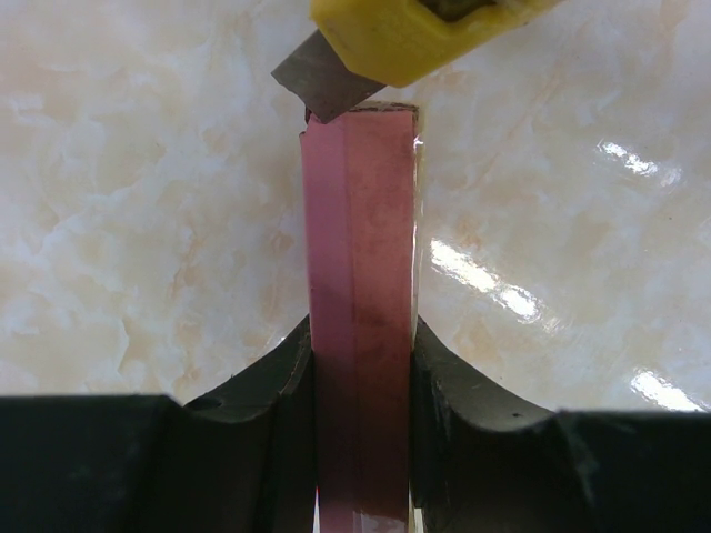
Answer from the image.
Query: whats the distance to the knife at (429, 31) from the gripper fingers
In centimeters, please. Digits only.
Result: 10.3
Query: What's the straight-line gap from fingertip to the express box at (361, 278) in centimeters? Digits only.
Result: 5.2
